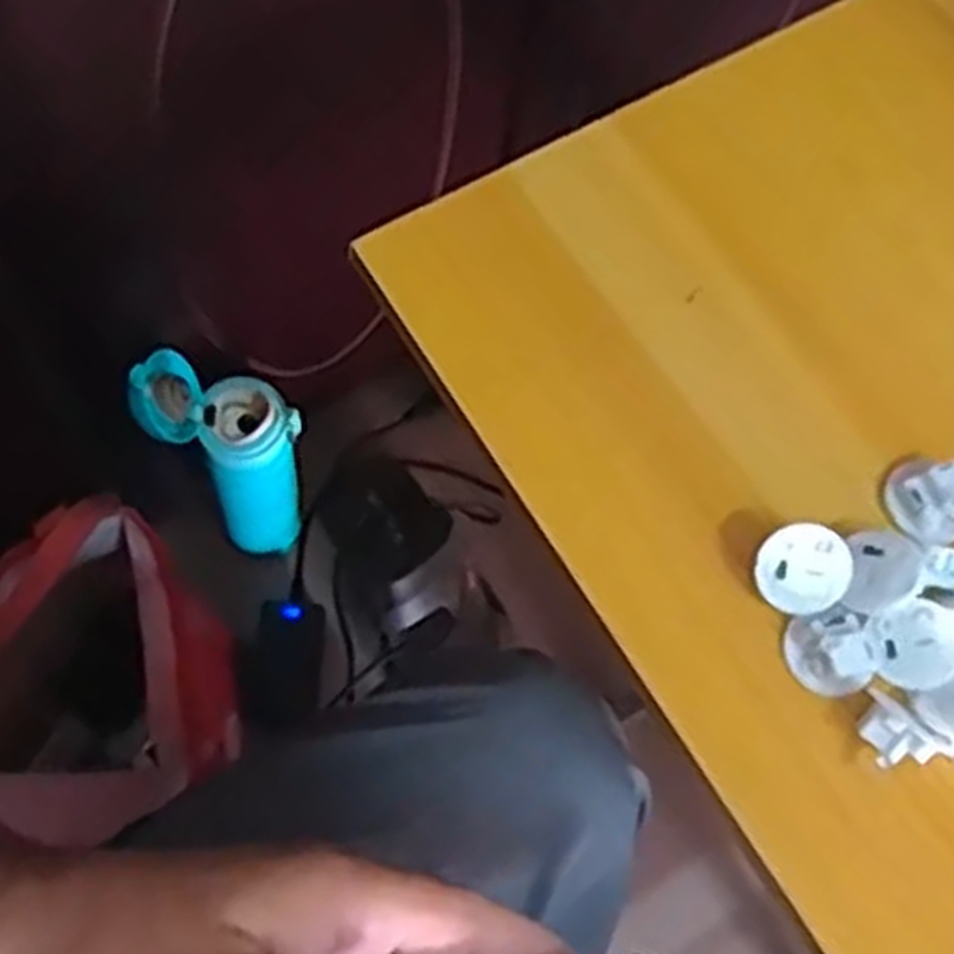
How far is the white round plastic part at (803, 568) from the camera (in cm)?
45.7
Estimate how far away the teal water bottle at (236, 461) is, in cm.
88.8
